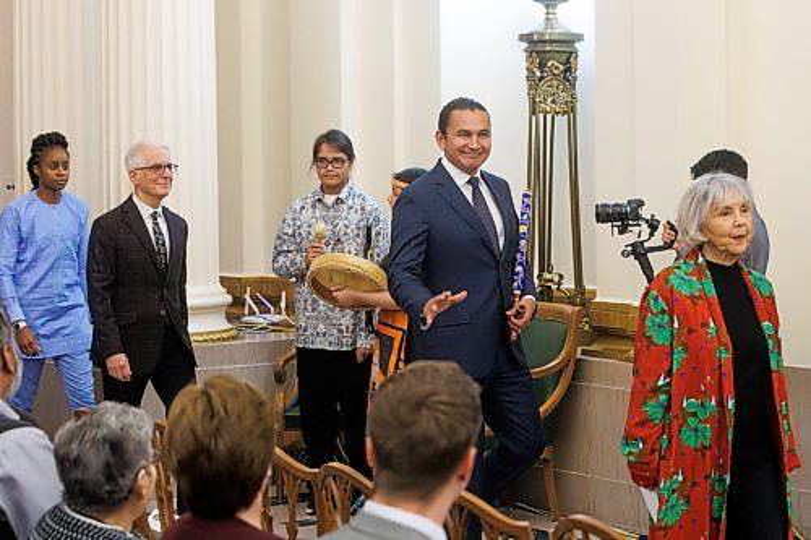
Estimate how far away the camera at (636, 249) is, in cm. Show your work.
Edges: (596, 203), (653, 278)
True size ≈ 32.9 cm
Apparent size = sqrt((653 - 596)^2 + (278 - 203)^2) = 94 px
Focal length ≈ 1660 px
Distance from the camera = focal length * true size / apparent size = 1660 * 32.9 / 94 = 581.0 cm
